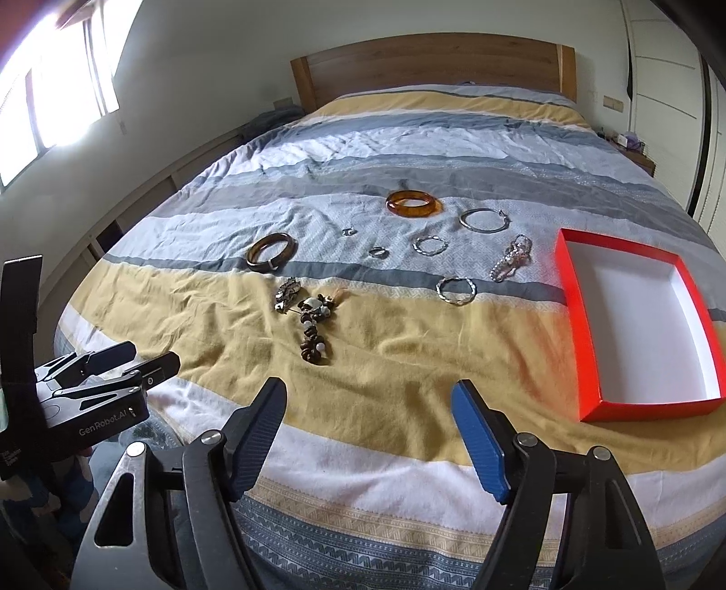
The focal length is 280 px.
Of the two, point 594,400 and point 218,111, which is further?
point 218,111

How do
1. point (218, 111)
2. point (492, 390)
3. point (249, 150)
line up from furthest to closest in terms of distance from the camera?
point (218, 111)
point (249, 150)
point (492, 390)

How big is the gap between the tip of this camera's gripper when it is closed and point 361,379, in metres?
0.09

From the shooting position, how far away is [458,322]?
243 mm

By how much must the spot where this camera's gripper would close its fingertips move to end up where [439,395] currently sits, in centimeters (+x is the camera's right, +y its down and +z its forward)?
(5.1, 2.7, 6.7)

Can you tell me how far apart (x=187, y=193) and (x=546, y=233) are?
1.01 metres

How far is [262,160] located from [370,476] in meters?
0.97

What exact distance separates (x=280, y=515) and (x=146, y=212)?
1682 mm

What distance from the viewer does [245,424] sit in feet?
0.26

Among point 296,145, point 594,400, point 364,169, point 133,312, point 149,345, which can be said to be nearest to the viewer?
point 594,400

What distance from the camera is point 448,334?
9.30 inches

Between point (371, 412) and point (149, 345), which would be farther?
point (149, 345)

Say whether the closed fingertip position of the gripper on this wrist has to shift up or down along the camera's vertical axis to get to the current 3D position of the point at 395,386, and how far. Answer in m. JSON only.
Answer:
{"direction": "down", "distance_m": 0.022}

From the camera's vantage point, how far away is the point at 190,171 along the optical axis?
52.57 inches

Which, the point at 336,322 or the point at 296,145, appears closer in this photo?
the point at 336,322

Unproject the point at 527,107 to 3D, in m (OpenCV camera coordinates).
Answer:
(0.762, -0.973, 0.926)

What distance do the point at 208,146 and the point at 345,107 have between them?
957 millimetres

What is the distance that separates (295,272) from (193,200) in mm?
611

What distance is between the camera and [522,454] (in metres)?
0.07

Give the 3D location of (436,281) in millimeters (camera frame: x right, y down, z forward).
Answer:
(70, -29, 285)

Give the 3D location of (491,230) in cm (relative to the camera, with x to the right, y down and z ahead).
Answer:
(15.9, -10.2, 32.9)

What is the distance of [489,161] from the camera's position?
1.653ft

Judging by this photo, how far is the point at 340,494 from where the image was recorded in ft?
0.50

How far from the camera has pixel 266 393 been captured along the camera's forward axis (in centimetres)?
9.7

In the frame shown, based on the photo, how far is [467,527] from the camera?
124 mm

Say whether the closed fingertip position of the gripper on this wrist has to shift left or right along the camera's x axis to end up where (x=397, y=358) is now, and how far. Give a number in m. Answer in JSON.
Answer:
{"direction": "right", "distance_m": 0.022}

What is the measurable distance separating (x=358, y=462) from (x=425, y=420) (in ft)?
0.19
